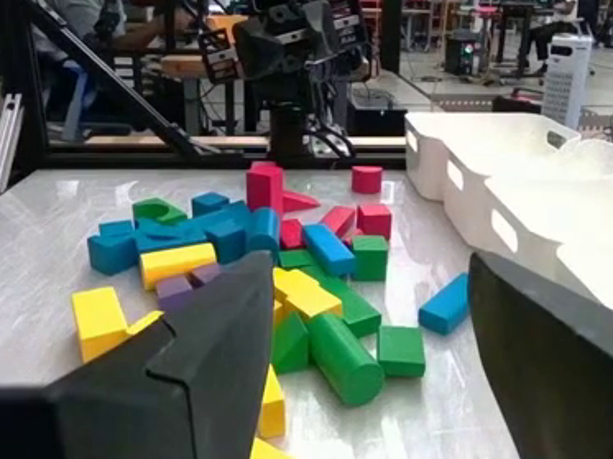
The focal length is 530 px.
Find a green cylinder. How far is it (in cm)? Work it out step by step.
Pixel: (354, 374)
Opposite edges: (309, 321), (372, 397)
Size in the image = √((372 - 309)² + (397 - 321)²) = 99 px
Physical size ≈ 6.5 cm
Distance = focal length · physical size / size in the image = 530 · 6.5 / 99 = 34.8 cm
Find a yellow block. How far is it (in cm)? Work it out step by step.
Pixel: (168, 262)
Opposite edges: (142, 272), (216, 259)
Size in the image = √((216 - 142)² + (272 - 259)²) = 75 px
Physical size ≈ 6.1 cm
Distance = focal length · physical size / size in the image = 530 · 6.1 / 75 = 43.1 cm
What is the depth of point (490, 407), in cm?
32.3
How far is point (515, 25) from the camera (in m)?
4.49
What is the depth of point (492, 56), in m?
4.54
